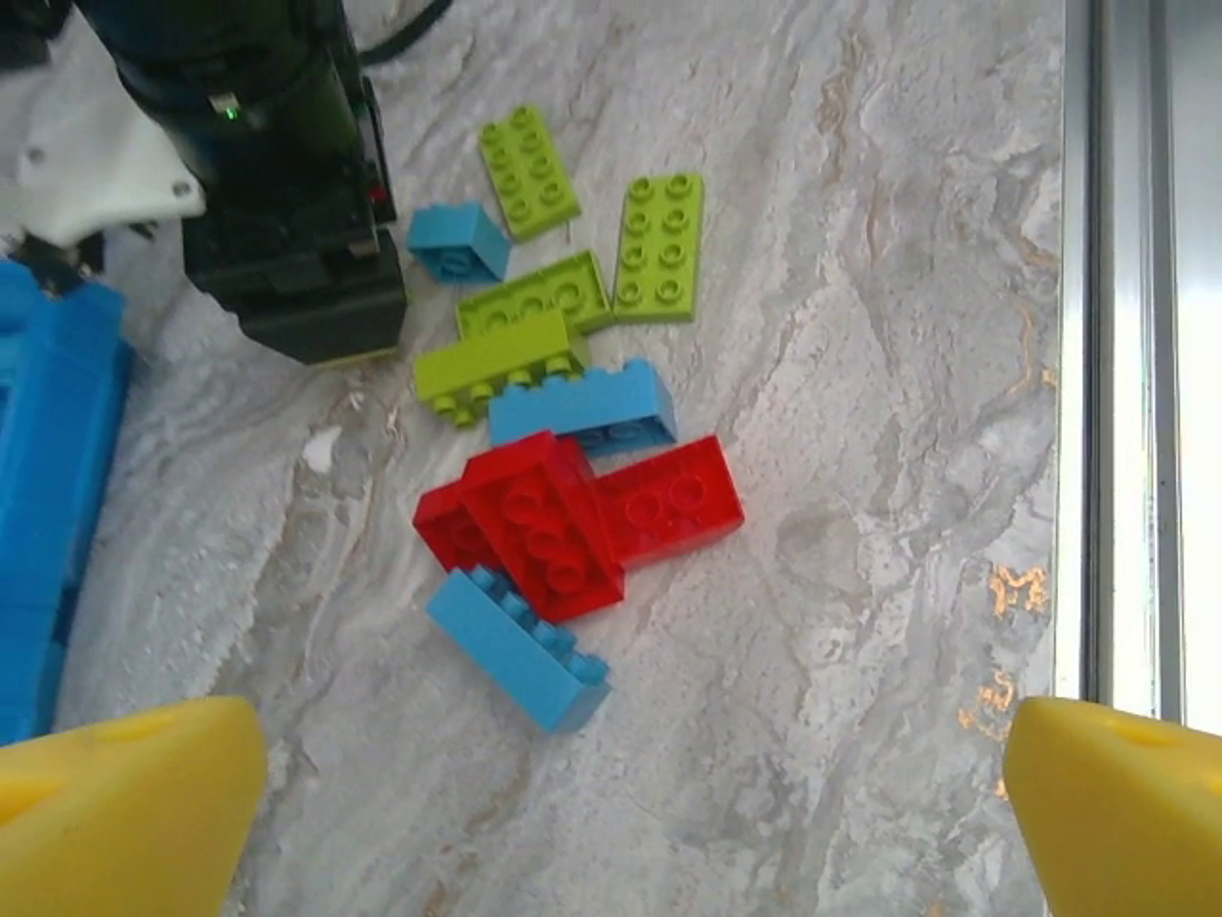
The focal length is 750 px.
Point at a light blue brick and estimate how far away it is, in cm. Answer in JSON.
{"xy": [455, 243], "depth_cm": 30.5}
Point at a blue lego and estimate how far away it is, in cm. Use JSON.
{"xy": [558, 682], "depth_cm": 24.1}
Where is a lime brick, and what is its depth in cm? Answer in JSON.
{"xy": [520, 153], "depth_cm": 33.8}
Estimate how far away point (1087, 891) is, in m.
0.078
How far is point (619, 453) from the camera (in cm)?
28.8
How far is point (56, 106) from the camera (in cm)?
47.8
